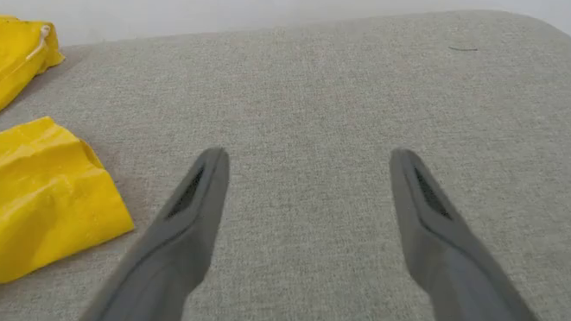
range to the spot at (112, 194):
19.5cm
range to the spot at (26, 130):
21.5cm
range to the spot at (410, 133):
23.7cm
range to the spot at (20, 195):
18.6cm
